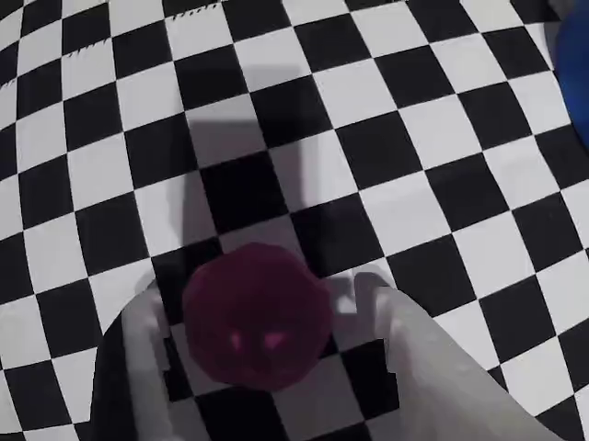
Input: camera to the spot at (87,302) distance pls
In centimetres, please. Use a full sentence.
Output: Along the camera's viewing axis, the spot at (87,302) is 12.6 cm out.
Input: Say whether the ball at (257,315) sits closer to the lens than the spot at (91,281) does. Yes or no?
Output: yes
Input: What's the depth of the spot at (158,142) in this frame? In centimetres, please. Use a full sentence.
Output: Along the camera's viewing axis, the spot at (158,142) is 14.1 cm out.
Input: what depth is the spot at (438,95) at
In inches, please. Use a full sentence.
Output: Looking through the camera, the spot at (438,95) is about 5.9 in away.
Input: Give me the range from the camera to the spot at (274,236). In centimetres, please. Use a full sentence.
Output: The range from the camera to the spot at (274,236) is 13.5 cm.
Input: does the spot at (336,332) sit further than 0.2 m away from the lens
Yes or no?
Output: no
